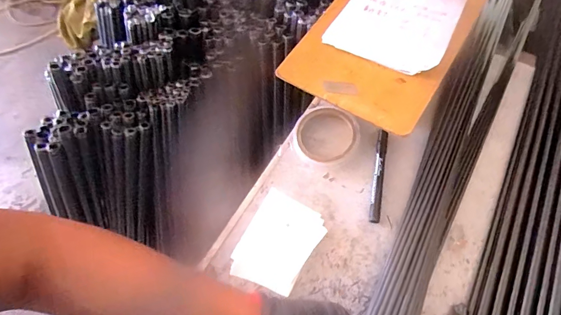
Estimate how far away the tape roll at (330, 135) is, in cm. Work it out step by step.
Opposite edges: (295, 135), (357, 135)
Physical size ≈ 9.3 cm
Size in the image = 357 - 295 = 62 px
Focal length ≈ 360 px
Depth = focal length * physical size / size in the image = 360 * 9.3 / 62 = 54.0 cm
